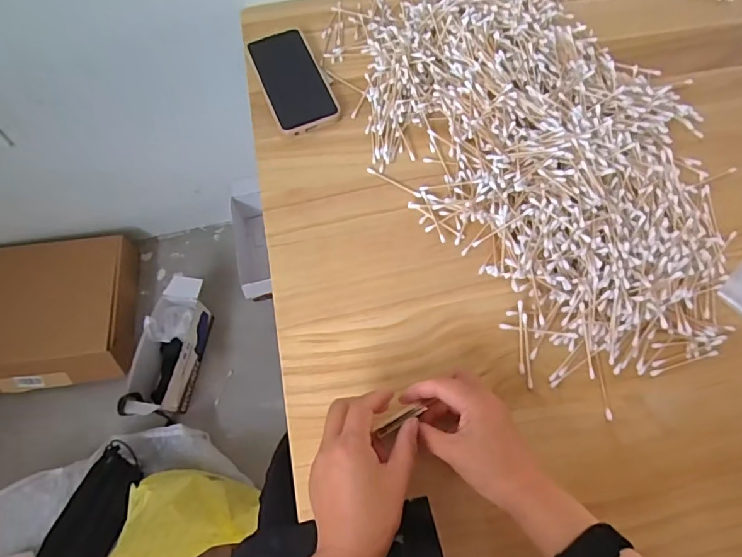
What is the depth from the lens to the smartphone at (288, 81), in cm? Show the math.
Edges: (275, 33), (312, 127)
Actual size across the line of sight ≈ 12.9 cm
Apparent size = √((312 − 275)² + (127 − 33)²) = 101 px
Focal length ≈ 480 px
Depth = focal length × actual size / apparent size = 480 × 12.9 / 101 = 61.3 cm
